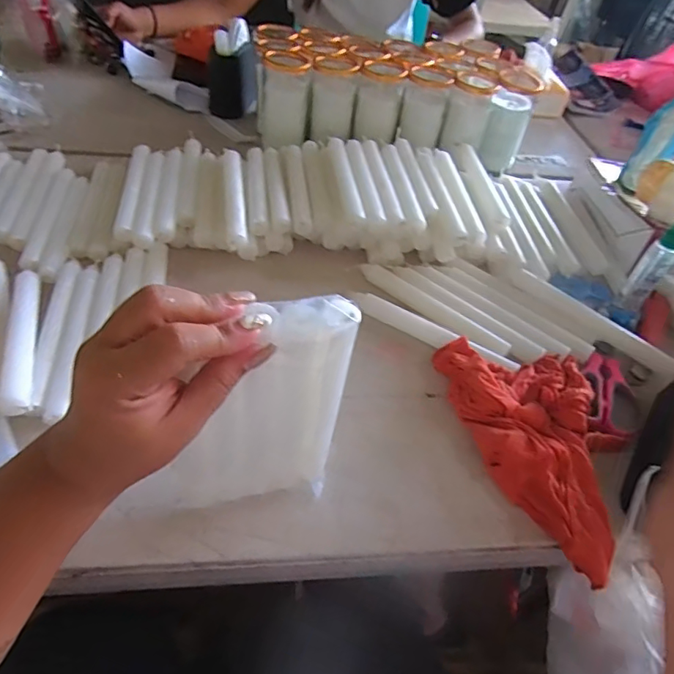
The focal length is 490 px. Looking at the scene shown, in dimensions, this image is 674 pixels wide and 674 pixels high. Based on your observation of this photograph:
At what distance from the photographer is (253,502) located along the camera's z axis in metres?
0.40

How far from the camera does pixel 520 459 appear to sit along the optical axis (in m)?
0.43

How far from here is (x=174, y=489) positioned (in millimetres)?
371

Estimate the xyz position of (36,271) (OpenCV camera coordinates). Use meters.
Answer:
(-0.332, -0.072, 0.542)

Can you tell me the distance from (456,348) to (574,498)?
6.83 inches

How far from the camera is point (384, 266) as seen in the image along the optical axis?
0.60 metres

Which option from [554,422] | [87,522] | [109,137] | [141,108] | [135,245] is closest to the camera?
[87,522]

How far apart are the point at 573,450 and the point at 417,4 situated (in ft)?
4.82

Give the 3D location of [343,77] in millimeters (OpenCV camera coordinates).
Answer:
(11, -396, 749)

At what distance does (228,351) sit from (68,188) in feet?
1.82

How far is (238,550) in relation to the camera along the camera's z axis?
0.38 m

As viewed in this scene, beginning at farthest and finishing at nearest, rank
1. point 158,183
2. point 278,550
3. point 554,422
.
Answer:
point 158,183
point 554,422
point 278,550

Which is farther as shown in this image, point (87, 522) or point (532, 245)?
point (532, 245)

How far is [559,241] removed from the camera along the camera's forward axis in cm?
65.4

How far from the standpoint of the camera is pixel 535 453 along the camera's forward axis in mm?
430

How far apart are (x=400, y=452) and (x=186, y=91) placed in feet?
2.55

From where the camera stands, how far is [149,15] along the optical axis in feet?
3.52

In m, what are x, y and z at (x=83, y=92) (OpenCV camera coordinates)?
(-0.474, -0.458, 0.919)

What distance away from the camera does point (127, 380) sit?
0.706 ft

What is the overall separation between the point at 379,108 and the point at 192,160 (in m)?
0.31

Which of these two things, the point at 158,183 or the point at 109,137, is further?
the point at 109,137

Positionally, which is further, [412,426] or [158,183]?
[158,183]

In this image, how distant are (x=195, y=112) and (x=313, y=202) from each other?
0.43 metres
